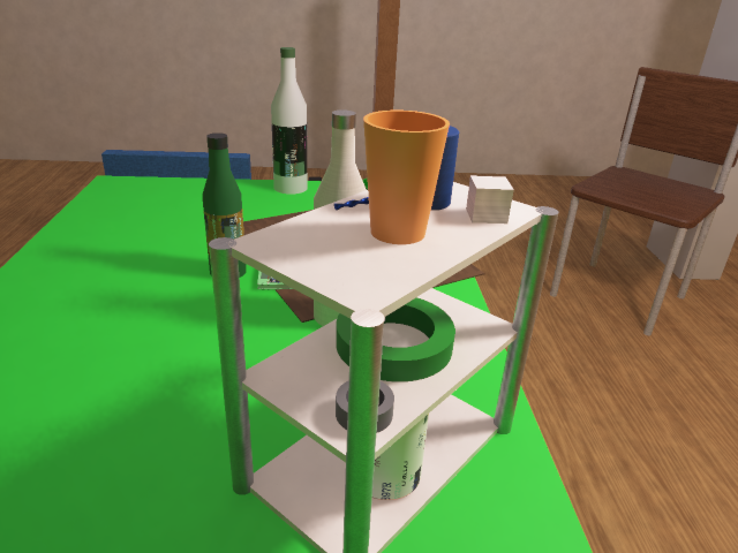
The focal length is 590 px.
Q: Calculate the distance from the block located at (489, 199) to the bottle located at (288, 130). Measure in m. Roughly is fine. Leave out the unit.
A: 0.81
Q: Calculate the distance from the cup located at (403, 172) to pixel (69, 430). Measure in m. Roughly is fine. Leave out the unit.
A: 0.49
Q: Calculate the distance from pixel (611, 504) to pixel (412, 432). Measure in m. Roughly is fine. Leave out the unit.
A: 1.18
Q: Calculate the distance from pixel (639, 204) to pixel (291, 487). Measure in m. Roughly is fine. Leave out the unit.
A: 1.84
Q: Calculate the distance from pixel (249, 356) to pixel (347, 350). Measure in m. Roughly is fine. Leave out the unit.
A: 0.28
